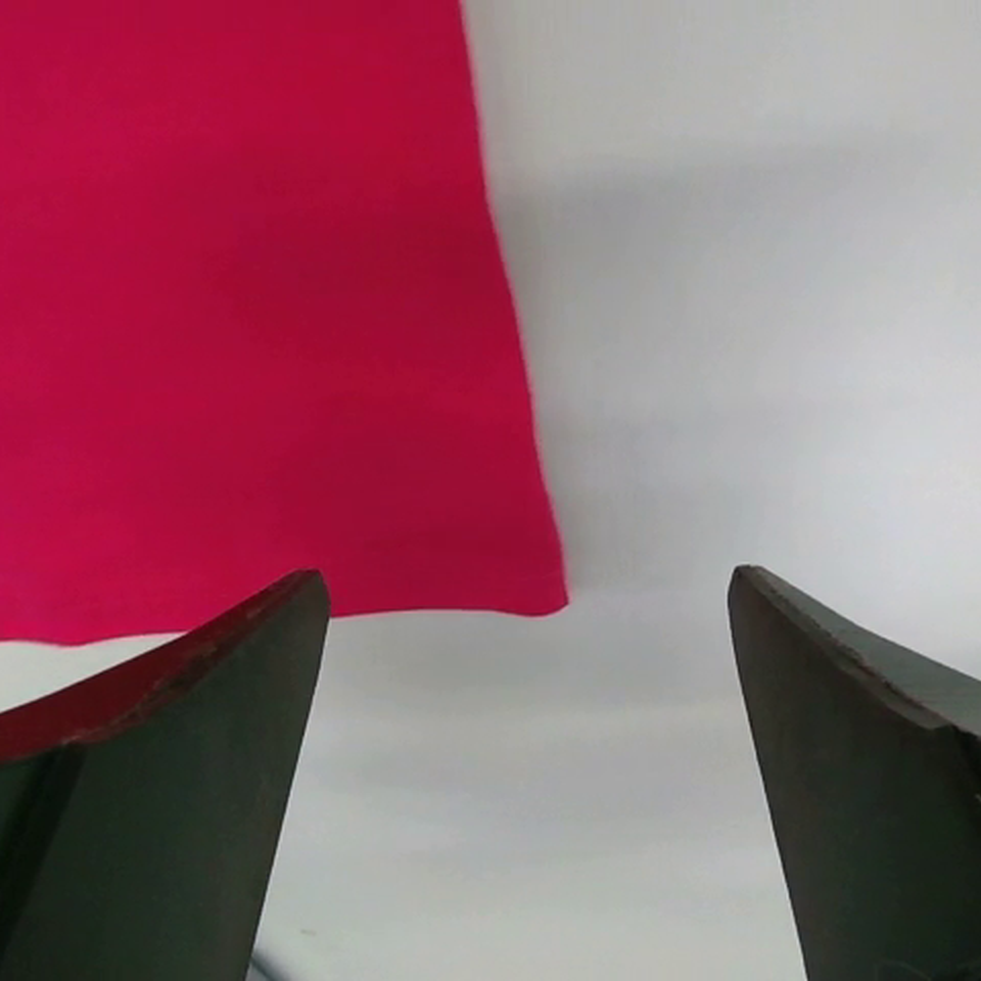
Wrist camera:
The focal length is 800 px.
Q1. To grab the red cloth at (197, 356), do I steer left or right? Reply in plain English.
A1. Left.

Q2. What's the z-distance of the red cloth at (197, 356) from the camera? Reply in plain English.
A2. Approximately 19.2 cm.

